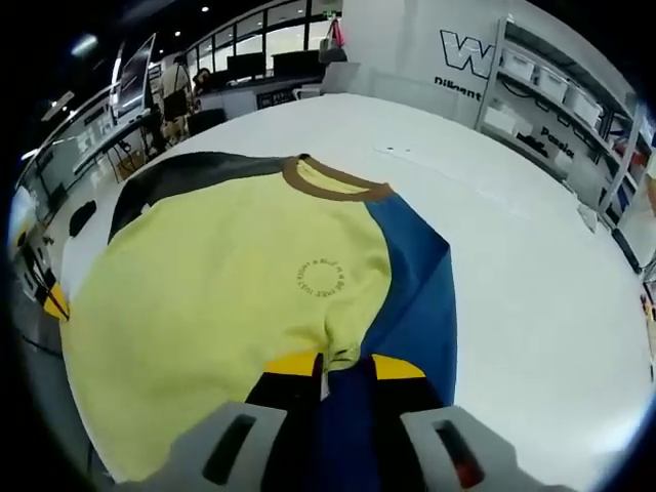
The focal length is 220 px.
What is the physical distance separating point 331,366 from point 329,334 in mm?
20

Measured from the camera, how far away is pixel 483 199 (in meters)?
0.259

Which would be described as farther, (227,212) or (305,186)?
(305,186)

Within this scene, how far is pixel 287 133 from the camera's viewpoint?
359 mm

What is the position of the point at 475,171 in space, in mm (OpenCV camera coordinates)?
(249, -157, 323)

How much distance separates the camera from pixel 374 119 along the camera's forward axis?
0.469 metres

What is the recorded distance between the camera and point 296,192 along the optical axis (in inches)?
8.79

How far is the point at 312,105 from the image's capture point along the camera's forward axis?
0.567 m

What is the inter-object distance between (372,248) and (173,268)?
179 millimetres

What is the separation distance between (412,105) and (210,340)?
3.485ft

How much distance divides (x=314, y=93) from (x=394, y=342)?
2299 mm

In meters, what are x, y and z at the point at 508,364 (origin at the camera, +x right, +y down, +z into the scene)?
(0.132, 0.085, 0.115)

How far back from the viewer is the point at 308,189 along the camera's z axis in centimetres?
22.6

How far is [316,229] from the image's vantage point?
0.617ft

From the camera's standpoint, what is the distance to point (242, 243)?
17.5cm

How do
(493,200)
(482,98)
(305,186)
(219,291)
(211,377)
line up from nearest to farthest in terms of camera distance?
(211,377) < (219,291) < (305,186) < (493,200) < (482,98)

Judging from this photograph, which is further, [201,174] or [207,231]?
[201,174]

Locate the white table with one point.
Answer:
(533, 277)
